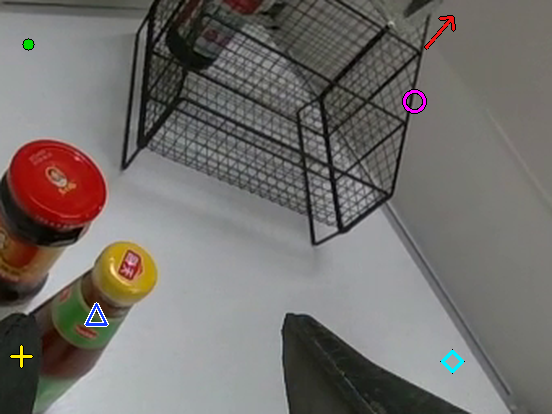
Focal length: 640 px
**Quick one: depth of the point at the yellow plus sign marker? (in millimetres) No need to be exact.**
123 millimetres

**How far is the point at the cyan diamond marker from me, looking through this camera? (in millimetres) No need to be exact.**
787 millimetres

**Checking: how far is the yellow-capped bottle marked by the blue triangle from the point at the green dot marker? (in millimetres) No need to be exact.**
411 millimetres

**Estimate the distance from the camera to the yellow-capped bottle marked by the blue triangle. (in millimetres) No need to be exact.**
335 millimetres

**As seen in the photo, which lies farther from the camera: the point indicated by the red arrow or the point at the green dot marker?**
the point indicated by the red arrow

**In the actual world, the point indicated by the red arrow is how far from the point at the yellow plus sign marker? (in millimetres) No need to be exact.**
839 millimetres

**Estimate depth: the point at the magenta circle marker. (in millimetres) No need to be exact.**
914 millimetres

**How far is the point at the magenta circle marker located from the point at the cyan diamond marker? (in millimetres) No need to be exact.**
353 millimetres

